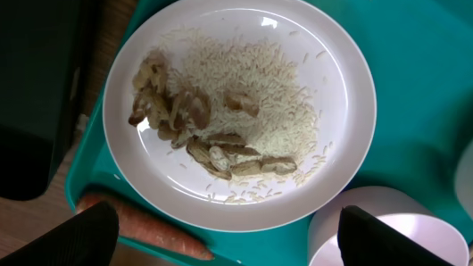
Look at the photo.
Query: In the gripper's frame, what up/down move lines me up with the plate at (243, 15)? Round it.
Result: Up: 2 inches
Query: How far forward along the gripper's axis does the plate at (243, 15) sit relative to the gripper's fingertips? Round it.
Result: About 5 inches
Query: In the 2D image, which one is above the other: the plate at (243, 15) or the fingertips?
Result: The plate at (243, 15)
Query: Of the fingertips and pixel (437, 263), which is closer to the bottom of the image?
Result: Pixel (437, 263)
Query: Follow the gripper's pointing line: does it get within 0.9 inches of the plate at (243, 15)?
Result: No
